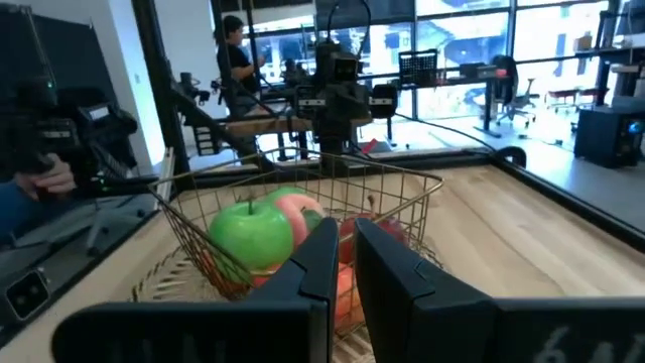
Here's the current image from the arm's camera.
Which is nearest the camera out of the spot at pixel x=179, y=54 and the spot at pixel x=87, y=267? Format: JSON -> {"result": "spot at pixel x=87, y=267"}
How far off is the spot at pixel x=129, y=62 from whoever took this picture? Use m. Format: JSON -> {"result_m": 3.52}
What depth does the camera see the spot at pixel x=517, y=38 at? Use m. Format: JSON -> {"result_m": 4.09}
What's the camera depth reading for the spot at pixel x=500, y=65? Use m. Format: JSON -> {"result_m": 4.18}
Distance from camera: which is greater, the spot at pixel x=393, y=299 or the spot at pixel x=470, y=21? Format: JSON -> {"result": "spot at pixel x=470, y=21"}
How much is the distance from the spot at pixel x=517, y=38 to the spot at pixel x=500, y=65? Use m. Format: JSON -> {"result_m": 0.35}
